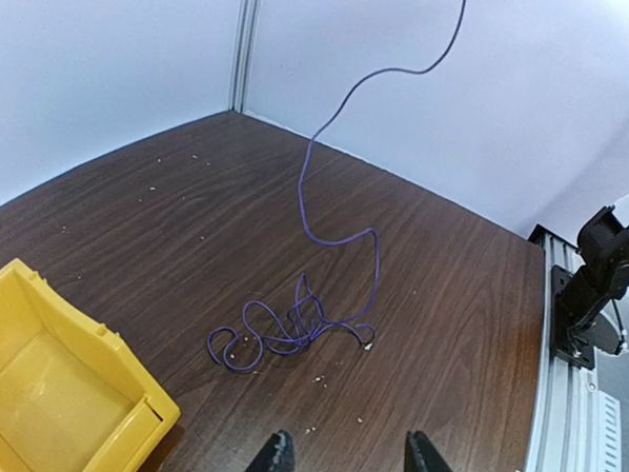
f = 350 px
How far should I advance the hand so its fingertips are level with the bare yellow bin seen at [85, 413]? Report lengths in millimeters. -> 74 millimeters
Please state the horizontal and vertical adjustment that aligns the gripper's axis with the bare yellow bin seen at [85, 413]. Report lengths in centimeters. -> left: 20.1 centimeters, down: 10.2 centimeters
